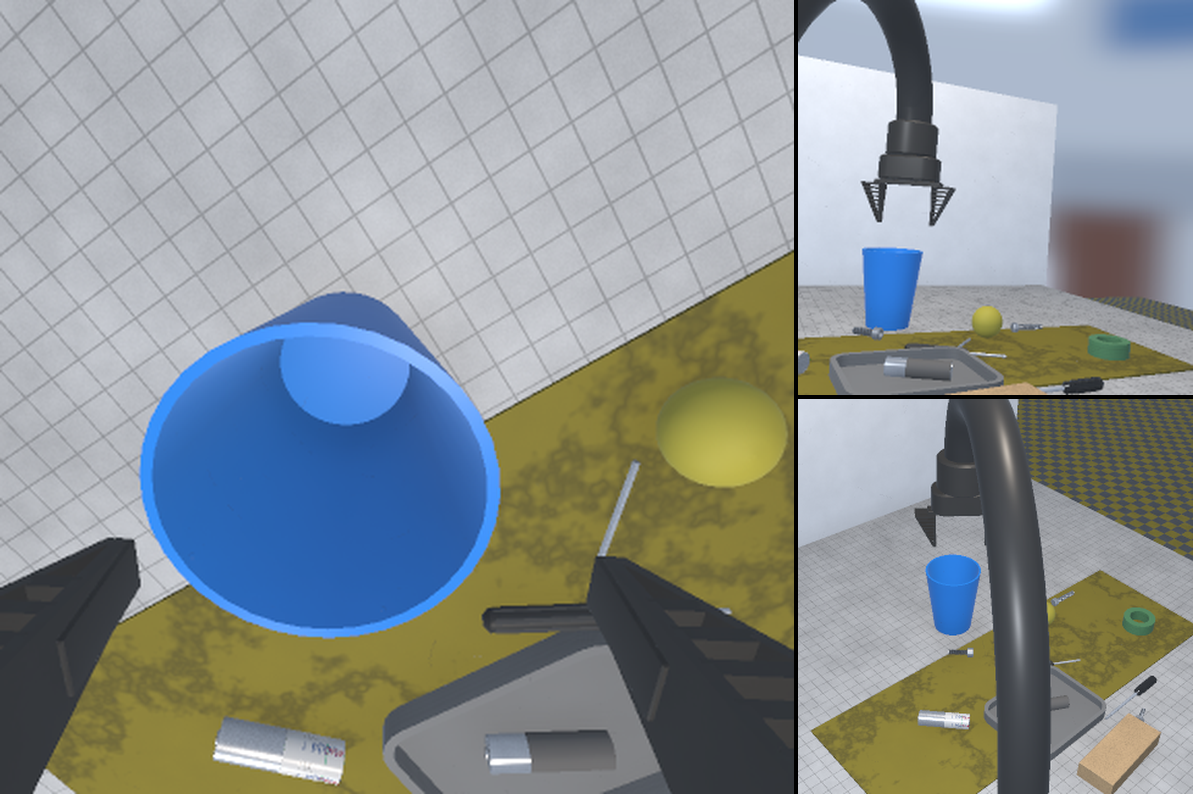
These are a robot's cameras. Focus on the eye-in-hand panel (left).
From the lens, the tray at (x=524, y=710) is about 0.30 m away.
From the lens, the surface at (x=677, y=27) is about 0.19 m away.
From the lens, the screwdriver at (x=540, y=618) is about 0.27 m away.
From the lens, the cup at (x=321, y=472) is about 0.20 m away.
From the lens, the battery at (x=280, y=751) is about 0.29 m away.
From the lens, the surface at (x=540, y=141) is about 0.20 m away.
